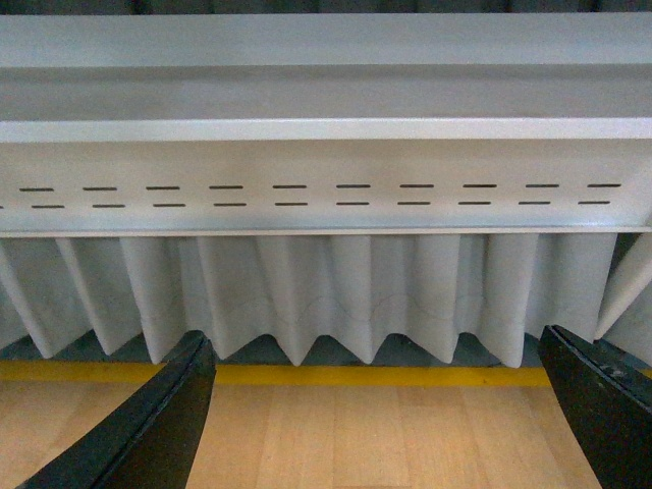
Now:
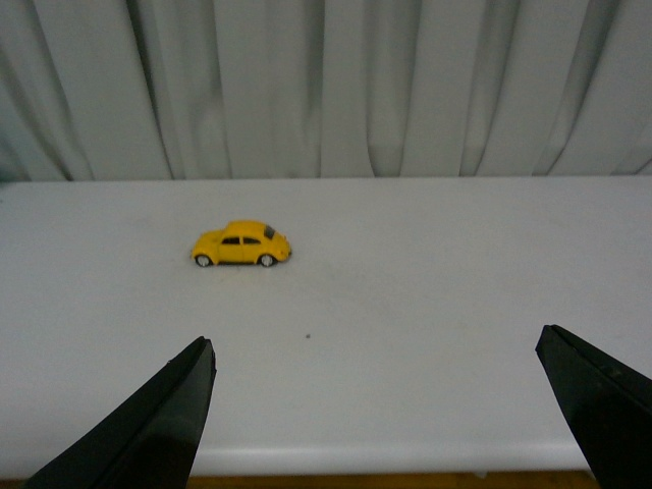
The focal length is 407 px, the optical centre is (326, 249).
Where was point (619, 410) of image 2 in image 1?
on the gripper
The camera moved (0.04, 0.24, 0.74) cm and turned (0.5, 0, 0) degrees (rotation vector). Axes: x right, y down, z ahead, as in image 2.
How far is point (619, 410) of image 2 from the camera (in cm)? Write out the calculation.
In image 1: it moves with the camera, so can't triangulate
Depth ≈ 7.4 cm
